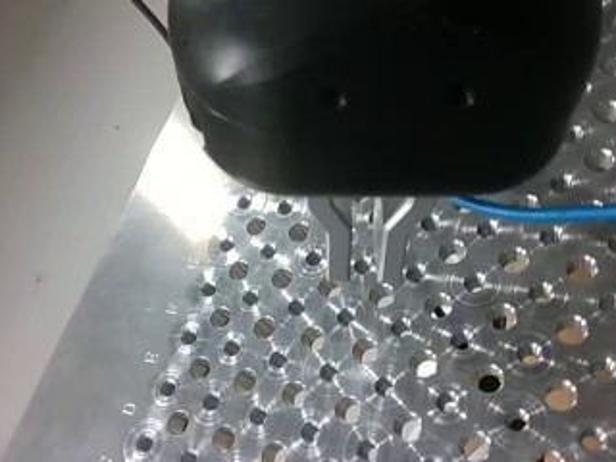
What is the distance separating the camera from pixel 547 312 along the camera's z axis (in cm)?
17.9

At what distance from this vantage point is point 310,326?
207 mm

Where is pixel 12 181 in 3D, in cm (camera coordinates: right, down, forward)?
(-73.3, -12.1, 147.8)

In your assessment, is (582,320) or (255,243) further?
(255,243)

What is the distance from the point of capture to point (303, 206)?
234 mm

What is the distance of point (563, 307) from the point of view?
17.8 centimetres

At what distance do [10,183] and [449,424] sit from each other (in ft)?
5.01

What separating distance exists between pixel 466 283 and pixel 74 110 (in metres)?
1.51

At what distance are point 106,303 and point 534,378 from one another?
0.17 metres

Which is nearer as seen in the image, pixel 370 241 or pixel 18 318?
pixel 370 241

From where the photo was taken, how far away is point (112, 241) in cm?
26.5

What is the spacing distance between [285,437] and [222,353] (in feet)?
0.14

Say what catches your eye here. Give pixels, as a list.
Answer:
- cable [578,210]

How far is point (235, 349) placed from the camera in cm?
21.4

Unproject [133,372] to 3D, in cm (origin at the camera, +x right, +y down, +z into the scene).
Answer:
(-6.7, 5.5, 22.6)

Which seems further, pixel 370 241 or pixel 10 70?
pixel 10 70

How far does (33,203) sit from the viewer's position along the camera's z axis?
1409 millimetres

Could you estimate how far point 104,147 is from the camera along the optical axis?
4.617 feet
